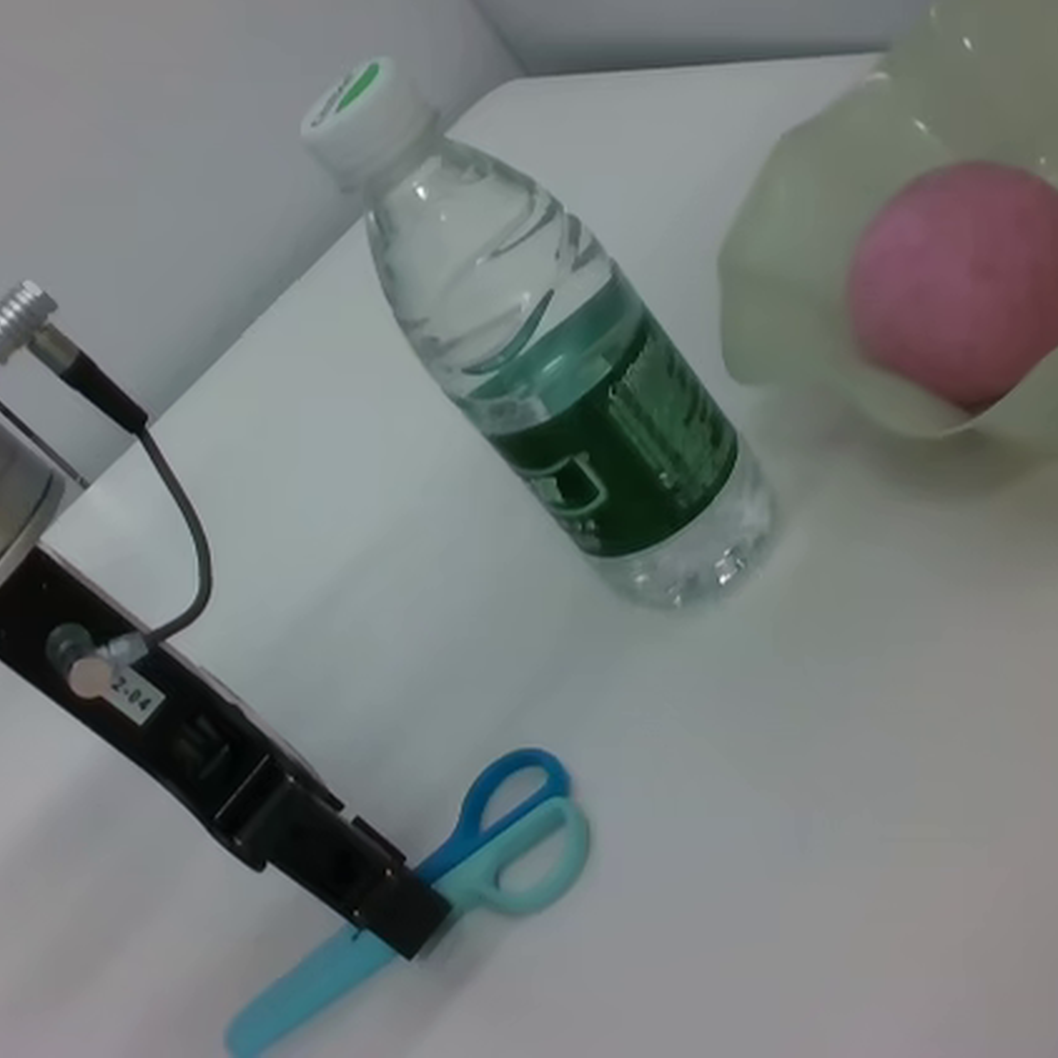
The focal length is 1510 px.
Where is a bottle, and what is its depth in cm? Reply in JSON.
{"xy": [585, 409], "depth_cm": 40.7}
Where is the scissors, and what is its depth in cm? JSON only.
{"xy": [510, 836], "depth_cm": 41.7}
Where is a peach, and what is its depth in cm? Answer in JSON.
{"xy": [966, 282], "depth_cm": 39.8}
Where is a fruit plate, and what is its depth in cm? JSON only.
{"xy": [798, 231], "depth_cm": 47.6}
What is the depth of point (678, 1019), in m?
0.35
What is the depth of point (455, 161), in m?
0.40
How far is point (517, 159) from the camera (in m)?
0.80
